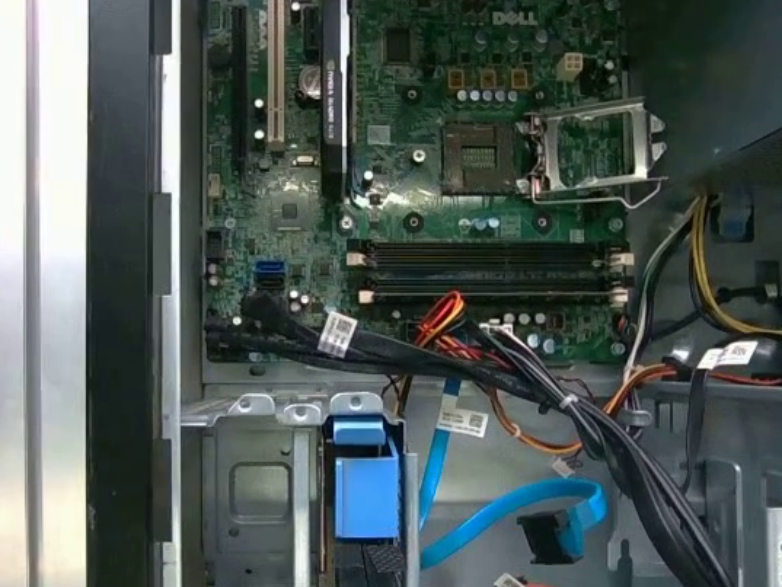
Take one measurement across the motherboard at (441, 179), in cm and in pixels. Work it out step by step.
Actual size ≈ 22.3 cm
Edges: (207, 179), (605, 179)
Apparent size = 605 - 207 = 398 px
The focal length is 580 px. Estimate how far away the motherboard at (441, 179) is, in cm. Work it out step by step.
Distance from the camera = focal length * actual size / apparent size = 580 * 22.3 / 398 = 32.5 cm
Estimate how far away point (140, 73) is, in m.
0.175
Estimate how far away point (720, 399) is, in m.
0.256
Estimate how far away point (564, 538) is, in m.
0.161
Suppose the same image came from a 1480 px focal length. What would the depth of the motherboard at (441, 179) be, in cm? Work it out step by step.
Distance from the camera = focal length * actual size / apparent size = 1480 * 22.3 / 398 = 82.9 cm
